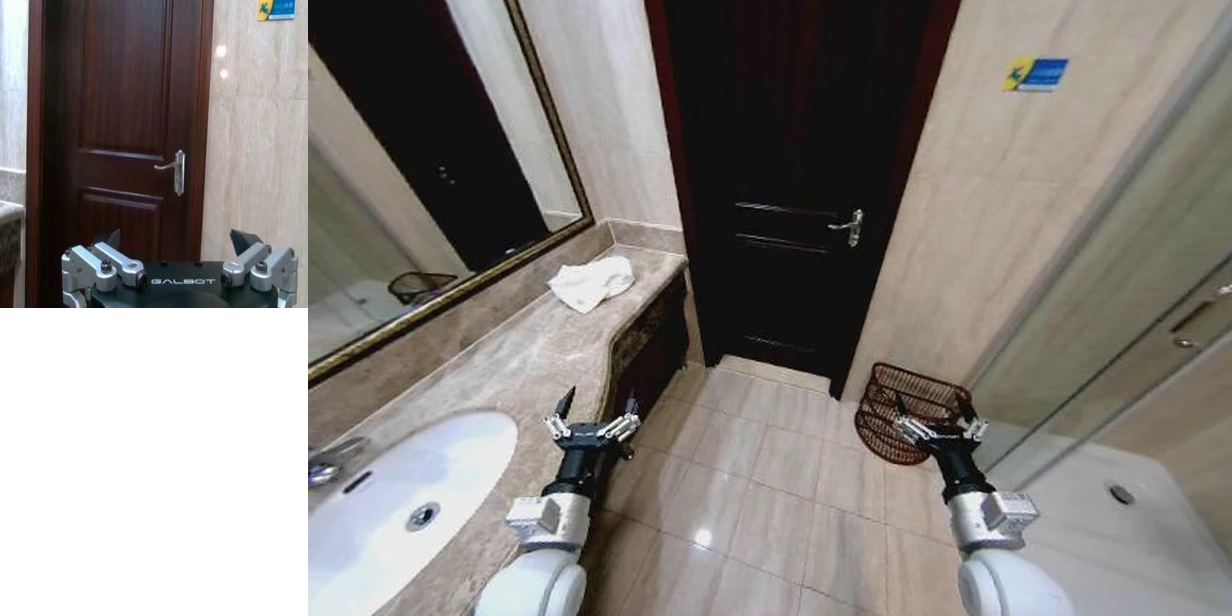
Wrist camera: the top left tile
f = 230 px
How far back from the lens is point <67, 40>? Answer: 118.5cm
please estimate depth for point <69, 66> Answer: 118.6cm
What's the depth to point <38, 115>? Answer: 110.2cm
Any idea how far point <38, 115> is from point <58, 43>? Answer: 29.5cm
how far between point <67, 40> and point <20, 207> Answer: 65.4cm
